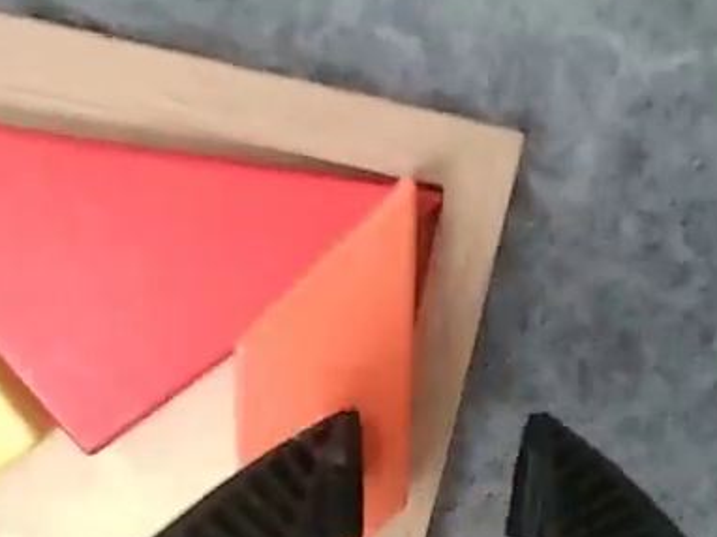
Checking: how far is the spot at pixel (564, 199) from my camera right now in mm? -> 136
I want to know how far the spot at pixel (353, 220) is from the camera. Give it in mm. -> 128
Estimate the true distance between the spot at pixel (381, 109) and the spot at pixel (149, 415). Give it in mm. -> 61
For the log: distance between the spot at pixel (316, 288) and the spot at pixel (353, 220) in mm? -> 12
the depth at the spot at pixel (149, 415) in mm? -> 139
